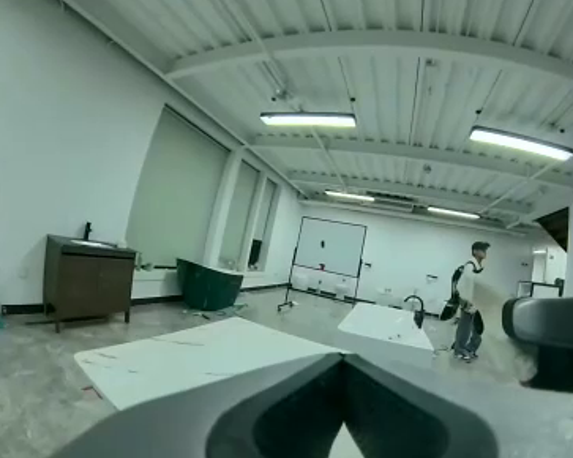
[request] Say whether pixel (183,359) sits closer to the lens than pixel (215,275) does. Write 1 for yes and 0 for no.
[reply] 1
[request] Say whether pixel (357,71) sits closer to the lens than pixel (265,79) does. Write 1 for yes and 0 for no.
[reply] 1
[request] Say whether pixel (248,220) sits closer to the lens than pixel (292,76) does. Write 1 for yes and 0 for no.
[reply] 0
[request] How far off is pixel (292,76) from pixel (248,220), in cm? Number only.
[reply] 314
